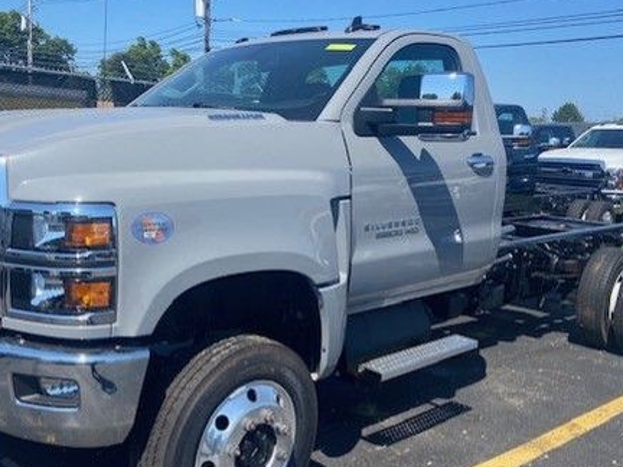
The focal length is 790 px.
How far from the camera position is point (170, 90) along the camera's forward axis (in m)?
4.72

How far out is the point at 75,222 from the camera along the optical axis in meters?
2.70

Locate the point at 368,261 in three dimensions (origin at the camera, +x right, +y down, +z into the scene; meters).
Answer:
(0.28, 0.14, 3.91)

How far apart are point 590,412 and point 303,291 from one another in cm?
247

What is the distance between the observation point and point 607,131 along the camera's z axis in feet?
52.8

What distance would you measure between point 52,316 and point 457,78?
222 cm

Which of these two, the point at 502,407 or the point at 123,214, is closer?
the point at 123,214

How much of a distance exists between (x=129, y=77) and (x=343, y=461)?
33.7 feet

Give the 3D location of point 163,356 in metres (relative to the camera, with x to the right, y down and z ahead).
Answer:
(-0.60, 0.50, 3.18)

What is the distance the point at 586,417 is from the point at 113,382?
10.9 feet

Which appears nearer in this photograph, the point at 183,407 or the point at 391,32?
the point at 183,407

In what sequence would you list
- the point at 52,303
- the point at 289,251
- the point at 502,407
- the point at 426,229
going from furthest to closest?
the point at 502,407, the point at 426,229, the point at 289,251, the point at 52,303

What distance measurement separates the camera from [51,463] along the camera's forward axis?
396 centimetres

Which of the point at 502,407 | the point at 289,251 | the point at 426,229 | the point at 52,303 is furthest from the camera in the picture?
the point at 502,407

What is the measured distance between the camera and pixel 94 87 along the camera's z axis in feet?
38.8

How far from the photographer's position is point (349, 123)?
152 inches

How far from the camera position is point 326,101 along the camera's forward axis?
3946 millimetres

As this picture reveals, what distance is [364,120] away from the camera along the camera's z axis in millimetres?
3926

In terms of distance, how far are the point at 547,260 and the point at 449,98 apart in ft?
9.25

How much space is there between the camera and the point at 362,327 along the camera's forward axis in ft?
13.5

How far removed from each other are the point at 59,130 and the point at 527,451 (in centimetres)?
303

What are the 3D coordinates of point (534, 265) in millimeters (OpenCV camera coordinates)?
(1740, 255, 6236)

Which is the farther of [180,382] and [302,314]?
[302,314]
